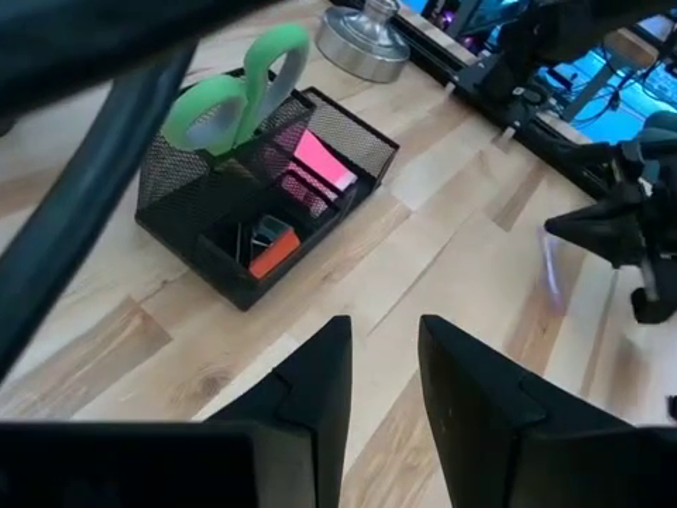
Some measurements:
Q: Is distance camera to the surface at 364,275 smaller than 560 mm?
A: Yes
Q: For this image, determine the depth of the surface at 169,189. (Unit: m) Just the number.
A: 0.293
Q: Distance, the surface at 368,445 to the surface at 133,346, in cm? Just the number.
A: 15.5
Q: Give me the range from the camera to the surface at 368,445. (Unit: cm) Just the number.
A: 28.6
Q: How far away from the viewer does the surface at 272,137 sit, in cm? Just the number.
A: 30.0
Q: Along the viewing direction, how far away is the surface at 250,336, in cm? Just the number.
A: 30.2
